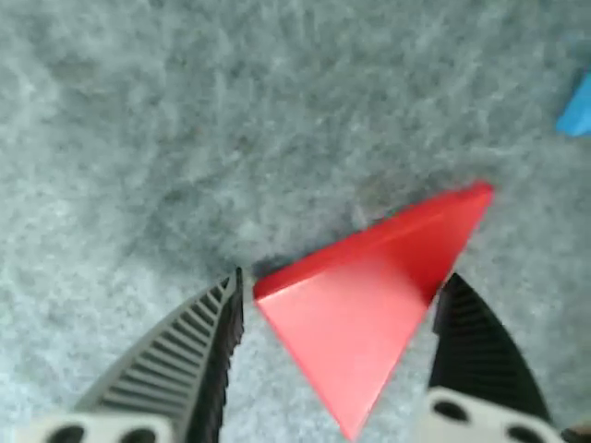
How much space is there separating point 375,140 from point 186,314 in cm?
5.9

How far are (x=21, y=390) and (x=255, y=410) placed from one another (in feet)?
0.23

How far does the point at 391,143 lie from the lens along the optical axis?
98mm

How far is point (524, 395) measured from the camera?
75mm

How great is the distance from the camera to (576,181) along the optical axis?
4.22 inches

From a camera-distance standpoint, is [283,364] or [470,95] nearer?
[470,95]

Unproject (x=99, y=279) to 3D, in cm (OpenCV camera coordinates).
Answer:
(-4.8, 1.6, 10.8)

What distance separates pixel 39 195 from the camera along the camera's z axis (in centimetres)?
9.7

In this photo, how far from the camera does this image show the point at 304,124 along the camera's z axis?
0.09m

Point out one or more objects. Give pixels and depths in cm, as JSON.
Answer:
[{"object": "red triangle", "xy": [369, 304], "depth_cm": 10.8}]

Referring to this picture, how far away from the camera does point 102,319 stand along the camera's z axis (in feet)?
0.37

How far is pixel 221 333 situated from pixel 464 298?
0.06 m

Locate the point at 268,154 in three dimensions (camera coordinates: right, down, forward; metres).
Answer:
(-0.004, -0.014, 0.097)

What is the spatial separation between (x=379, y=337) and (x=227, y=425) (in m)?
0.06

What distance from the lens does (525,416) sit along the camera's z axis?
7.0cm

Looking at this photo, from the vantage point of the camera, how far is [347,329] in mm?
111

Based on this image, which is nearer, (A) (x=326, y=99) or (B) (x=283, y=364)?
(A) (x=326, y=99)
